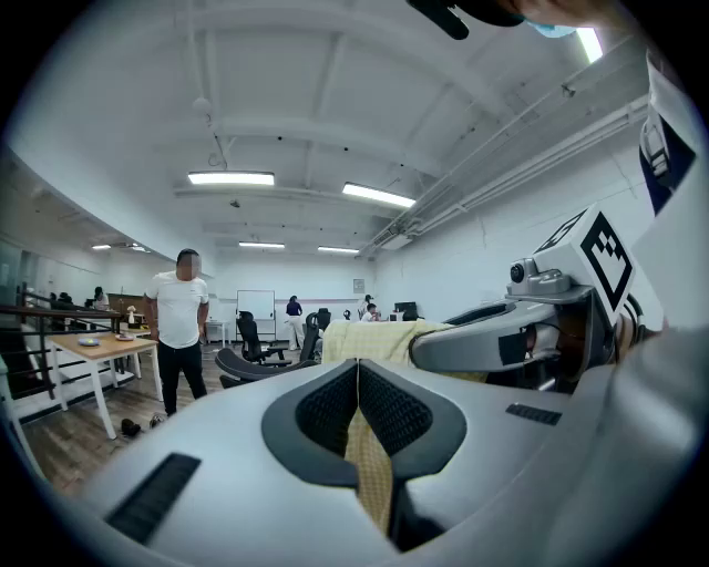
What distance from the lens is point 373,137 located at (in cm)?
233.5

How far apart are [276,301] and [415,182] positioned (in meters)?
5.648

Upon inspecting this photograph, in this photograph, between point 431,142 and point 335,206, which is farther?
point 335,206

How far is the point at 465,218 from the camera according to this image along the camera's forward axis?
3.287 metres

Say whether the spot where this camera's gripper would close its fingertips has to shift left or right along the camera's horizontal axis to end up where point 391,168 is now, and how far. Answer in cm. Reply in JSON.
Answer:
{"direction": "right", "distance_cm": 74.6}

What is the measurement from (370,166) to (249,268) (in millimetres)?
5210

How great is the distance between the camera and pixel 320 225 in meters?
5.014

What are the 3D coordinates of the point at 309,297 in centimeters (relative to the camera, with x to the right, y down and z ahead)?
(-169.6, 61.8, 599.3)

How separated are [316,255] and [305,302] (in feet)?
6.111

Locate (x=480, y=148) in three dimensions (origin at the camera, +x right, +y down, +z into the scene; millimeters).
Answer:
(1956, -2077, 1854)

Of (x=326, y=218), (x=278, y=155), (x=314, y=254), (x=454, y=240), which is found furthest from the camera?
(x=314, y=254)

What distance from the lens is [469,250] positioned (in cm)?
321.9

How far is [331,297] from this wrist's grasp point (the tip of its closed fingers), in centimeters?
620.6

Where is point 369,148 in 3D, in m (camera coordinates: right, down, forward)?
(0.242, -2.358, 2.534)

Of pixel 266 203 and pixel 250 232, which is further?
pixel 250 232

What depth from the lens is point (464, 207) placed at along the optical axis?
8.982ft

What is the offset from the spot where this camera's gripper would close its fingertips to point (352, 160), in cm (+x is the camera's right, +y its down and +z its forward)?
(-6.8, -243.1, 276.7)

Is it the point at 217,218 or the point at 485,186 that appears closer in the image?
the point at 485,186

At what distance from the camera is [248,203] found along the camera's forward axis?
140.57 inches

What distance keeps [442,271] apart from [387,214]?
210.7 cm

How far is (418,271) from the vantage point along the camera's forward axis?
15.569 feet

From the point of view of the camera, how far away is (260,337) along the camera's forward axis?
16.804 feet

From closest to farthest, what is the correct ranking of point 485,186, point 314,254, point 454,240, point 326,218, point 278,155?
point 485,186
point 278,155
point 454,240
point 326,218
point 314,254

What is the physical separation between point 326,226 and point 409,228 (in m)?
2.535

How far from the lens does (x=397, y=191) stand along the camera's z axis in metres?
3.759

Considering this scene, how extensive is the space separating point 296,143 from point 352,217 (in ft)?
8.573

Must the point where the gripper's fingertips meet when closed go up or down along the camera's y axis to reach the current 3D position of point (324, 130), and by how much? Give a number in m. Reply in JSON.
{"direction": "up", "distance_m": 2.445}
